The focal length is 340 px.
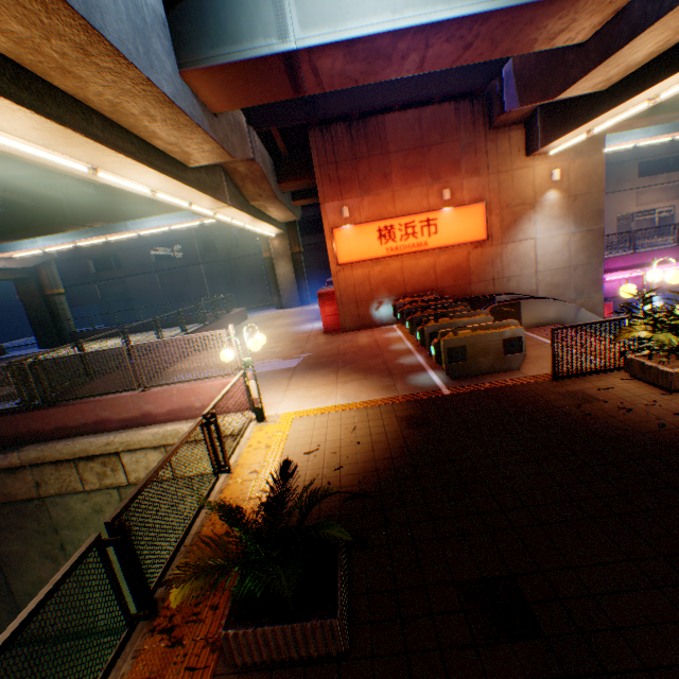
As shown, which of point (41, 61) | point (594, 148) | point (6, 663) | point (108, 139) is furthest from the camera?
point (594, 148)

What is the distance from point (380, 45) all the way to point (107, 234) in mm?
23877

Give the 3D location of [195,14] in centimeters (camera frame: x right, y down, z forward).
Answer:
(-292, -661, 691)

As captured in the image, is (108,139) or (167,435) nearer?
(108,139)

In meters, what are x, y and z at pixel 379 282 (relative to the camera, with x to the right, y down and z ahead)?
(1.84, -2.62, 15.66)

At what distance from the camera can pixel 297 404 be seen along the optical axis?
336 inches

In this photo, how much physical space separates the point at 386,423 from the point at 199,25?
353 inches

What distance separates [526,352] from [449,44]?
25.6 ft

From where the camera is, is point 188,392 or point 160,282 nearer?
point 188,392

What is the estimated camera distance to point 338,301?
15883 millimetres

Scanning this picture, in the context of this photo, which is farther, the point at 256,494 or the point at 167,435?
the point at 167,435

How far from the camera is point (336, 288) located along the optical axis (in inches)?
619

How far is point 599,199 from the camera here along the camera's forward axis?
14.8m

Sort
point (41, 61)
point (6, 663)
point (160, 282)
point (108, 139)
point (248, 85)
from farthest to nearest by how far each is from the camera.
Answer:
point (160, 282) → point (6, 663) → point (248, 85) → point (108, 139) → point (41, 61)

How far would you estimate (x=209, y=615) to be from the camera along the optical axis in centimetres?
351

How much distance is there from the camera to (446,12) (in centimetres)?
686

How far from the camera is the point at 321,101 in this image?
14070mm

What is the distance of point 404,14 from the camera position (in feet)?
22.6

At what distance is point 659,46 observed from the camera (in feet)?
25.4

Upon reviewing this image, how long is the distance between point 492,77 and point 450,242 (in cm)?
660

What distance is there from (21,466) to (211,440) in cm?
665

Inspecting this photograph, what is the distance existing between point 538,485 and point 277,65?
939 centimetres

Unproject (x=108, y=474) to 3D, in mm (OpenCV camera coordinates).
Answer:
(-5953, 3489, 8758)
